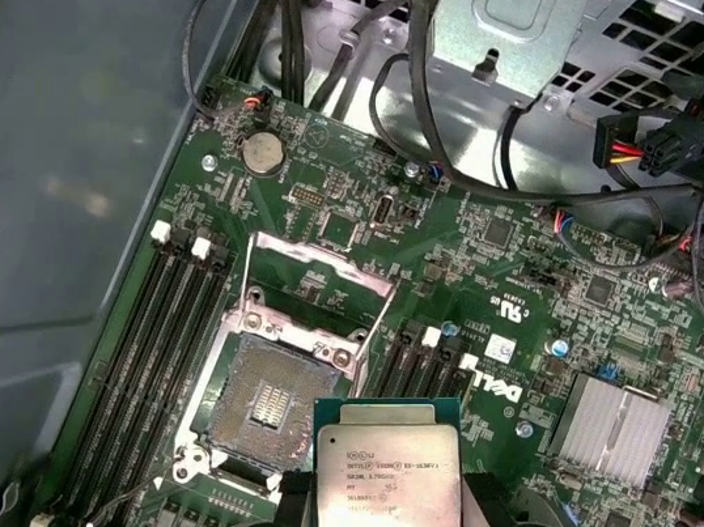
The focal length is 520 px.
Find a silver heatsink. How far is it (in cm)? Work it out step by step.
Pixel: (609, 433)
Opposite edges: (564, 413), (656, 449)
Apparent span = √((656 − 564)² + (449 − 413)²) = 99 px
True span ≈ 4.6 cm
Distance from the camera = focal length × true span / apparent span = 520 × 4.6 / 99 = 24.2 cm
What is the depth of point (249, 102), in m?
0.241
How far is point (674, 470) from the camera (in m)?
0.256
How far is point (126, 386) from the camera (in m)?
0.251
